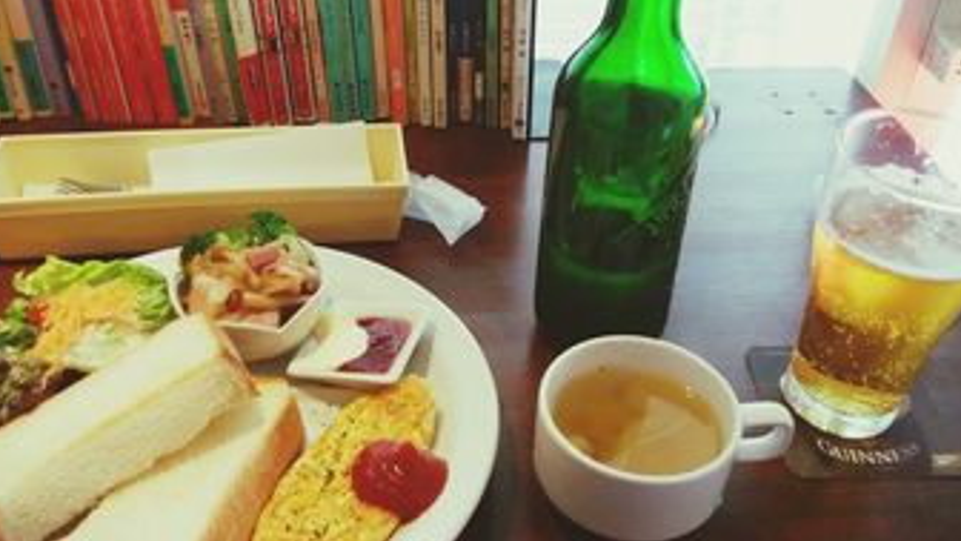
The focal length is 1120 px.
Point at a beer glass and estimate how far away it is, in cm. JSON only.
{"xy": [896, 264], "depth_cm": 46.0}
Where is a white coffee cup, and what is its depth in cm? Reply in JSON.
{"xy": [633, 490], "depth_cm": 42.8}
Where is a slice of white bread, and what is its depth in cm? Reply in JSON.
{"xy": [95, 436], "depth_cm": 44.3}
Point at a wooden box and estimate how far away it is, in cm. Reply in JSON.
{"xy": [153, 204], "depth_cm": 58.5}
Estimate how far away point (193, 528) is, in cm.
41.9
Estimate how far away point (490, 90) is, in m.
0.723
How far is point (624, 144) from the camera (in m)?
0.535
